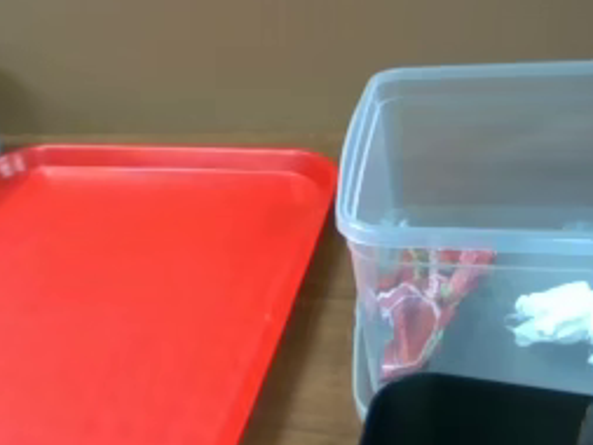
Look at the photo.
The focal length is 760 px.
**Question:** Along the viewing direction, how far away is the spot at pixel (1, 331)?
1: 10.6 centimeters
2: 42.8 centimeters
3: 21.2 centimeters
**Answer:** 2: 42.8 centimeters

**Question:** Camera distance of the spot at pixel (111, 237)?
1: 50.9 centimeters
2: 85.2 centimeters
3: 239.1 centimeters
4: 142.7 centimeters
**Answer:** 1: 50.9 centimeters

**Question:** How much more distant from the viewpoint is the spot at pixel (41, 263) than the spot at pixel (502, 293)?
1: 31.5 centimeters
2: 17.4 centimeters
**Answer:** 2: 17.4 centimeters

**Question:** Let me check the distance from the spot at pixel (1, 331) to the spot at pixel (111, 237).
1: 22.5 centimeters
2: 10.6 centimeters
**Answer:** 2: 10.6 centimeters

